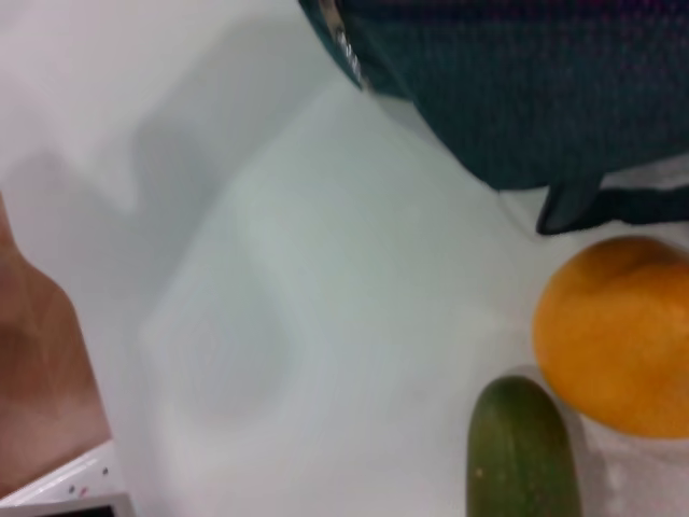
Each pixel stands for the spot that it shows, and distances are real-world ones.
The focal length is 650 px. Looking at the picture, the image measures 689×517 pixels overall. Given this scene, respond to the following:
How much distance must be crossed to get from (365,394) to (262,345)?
2.45 inches

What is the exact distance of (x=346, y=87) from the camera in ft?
1.167

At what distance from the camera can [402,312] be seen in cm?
30.8

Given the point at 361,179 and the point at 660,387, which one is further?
the point at 361,179

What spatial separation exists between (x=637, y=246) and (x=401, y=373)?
117 millimetres

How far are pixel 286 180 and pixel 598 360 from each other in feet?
0.629

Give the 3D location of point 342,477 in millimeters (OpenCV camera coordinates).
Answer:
(-4, 99, 299)

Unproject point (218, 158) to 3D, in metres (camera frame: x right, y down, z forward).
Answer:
(-0.077, -0.058, 0.375)

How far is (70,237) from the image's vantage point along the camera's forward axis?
1.301ft

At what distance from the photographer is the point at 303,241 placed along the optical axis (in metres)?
0.339

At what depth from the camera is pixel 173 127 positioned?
39.2 centimetres

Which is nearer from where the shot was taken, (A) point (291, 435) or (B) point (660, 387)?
(B) point (660, 387)

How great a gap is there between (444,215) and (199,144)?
15.7 centimetres

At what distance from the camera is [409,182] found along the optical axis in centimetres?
32.6

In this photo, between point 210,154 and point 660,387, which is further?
point 210,154

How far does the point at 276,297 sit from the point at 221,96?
0.132 meters

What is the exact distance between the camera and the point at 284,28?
1.253 ft

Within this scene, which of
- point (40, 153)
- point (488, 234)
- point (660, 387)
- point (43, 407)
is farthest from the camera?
point (43, 407)

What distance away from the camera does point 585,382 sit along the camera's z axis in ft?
0.752

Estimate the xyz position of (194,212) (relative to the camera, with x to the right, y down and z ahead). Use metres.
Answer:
(-0.089, -0.027, 0.371)

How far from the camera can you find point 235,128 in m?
0.375

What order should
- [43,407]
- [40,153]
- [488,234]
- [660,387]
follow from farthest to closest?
[43,407], [40,153], [488,234], [660,387]

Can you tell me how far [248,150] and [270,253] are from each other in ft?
0.213
